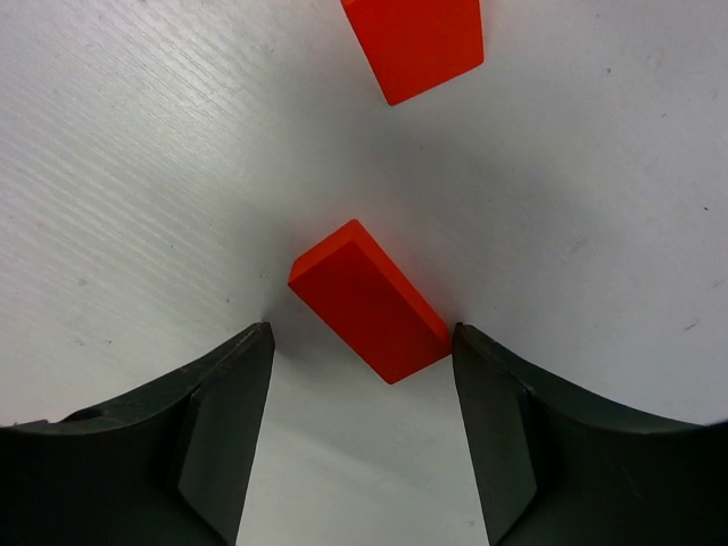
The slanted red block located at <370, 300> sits 0.025 meters from the gripper's fingertips.
